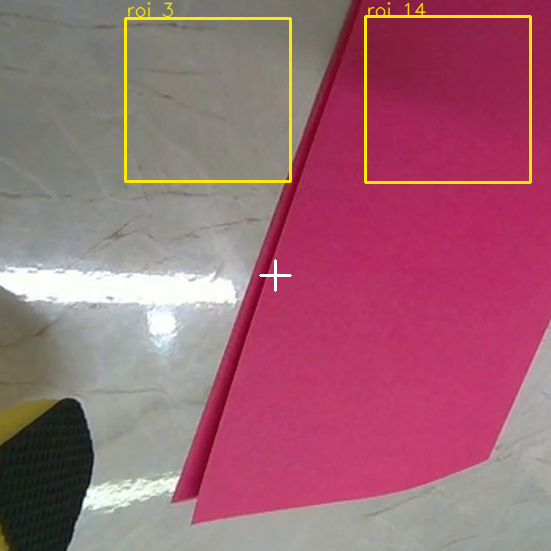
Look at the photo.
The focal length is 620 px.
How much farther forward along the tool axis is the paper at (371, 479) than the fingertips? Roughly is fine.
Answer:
roughly 45 millimeters
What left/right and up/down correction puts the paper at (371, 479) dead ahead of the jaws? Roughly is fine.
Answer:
2 millimeters to the right and 66 millimeters down
